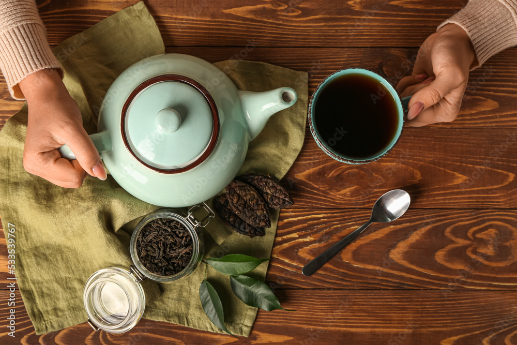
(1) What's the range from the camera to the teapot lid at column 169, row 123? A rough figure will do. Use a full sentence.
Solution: From where the picture was taken, the teapot lid at column 169, row 123 is about 0.35 metres away.
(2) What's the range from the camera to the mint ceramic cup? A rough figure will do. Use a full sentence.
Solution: From where the picture was taken, the mint ceramic cup is about 0.45 metres away.
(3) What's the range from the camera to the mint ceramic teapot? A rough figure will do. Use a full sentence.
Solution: From where the picture was taken, the mint ceramic teapot is about 0.37 metres away.
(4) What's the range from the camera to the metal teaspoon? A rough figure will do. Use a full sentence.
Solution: From where the picture was taken, the metal teaspoon is about 0.51 metres away.
